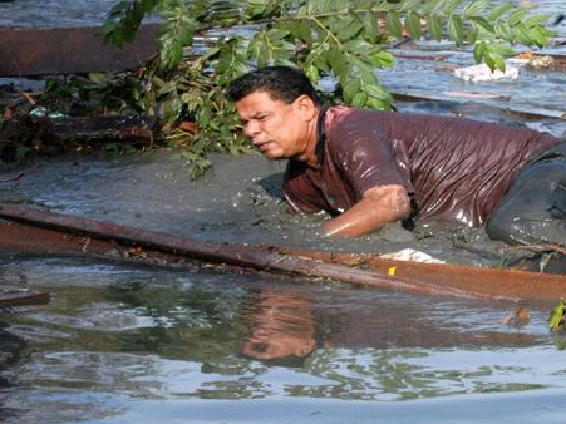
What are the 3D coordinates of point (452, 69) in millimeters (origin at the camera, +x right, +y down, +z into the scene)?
(1362, -1146, 22679)

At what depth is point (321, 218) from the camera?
13936 mm

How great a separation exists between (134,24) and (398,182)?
4387 mm

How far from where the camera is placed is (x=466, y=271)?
1143 cm

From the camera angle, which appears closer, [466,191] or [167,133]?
[466,191]

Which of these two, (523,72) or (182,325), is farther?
(523,72)

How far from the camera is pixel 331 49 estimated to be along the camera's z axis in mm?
16074

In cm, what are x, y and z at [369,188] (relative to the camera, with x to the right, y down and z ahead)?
(39, -10, 1265)

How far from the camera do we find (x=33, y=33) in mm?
18830

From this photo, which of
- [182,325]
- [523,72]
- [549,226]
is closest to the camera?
[182,325]

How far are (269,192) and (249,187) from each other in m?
0.28

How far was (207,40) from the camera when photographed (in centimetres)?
2209

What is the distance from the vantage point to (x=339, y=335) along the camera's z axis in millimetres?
10108

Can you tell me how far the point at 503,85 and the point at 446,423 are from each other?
1386cm

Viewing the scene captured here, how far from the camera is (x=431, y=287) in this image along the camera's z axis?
1130 centimetres

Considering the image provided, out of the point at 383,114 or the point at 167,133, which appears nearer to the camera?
the point at 383,114

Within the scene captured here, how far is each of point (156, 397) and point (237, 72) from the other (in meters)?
8.30

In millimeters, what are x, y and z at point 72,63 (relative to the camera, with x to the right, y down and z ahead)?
(-1382, -975, 18528)

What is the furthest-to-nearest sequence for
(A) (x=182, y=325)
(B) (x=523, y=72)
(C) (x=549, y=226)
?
(B) (x=523, y=72) > (C) (x=549, y=226) > (A) (x=182, y=325)

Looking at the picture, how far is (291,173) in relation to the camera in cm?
1372

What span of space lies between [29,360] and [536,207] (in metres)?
4.17

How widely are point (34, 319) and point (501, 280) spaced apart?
2.00 meters

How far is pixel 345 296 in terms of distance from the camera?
11.4 metres
